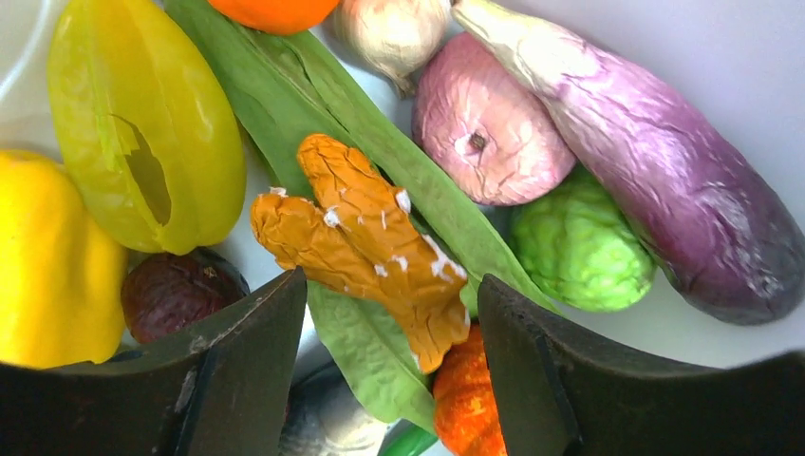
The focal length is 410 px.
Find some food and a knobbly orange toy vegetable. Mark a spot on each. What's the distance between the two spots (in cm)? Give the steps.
Food: at (143, 119), depth ≈ 13.8 cm
Knobbly orange toy vegetable: at (359, 249), depth ≈ 13.8 cm
Difference across the image ≈ 8.6 cm
Depth difference = 13.8 - 13.8 = 0.0 cm
Total distance = √(difference across the image² + depth difference²) = √(8.6² + 0.0²) = 8.6 cm
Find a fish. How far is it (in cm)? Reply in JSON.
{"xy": [330, 427], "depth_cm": 19.4}
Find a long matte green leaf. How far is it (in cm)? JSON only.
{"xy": [370, 351], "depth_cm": 18.0}
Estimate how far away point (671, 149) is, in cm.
12.6
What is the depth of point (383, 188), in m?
0.140
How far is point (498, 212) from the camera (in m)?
0.209
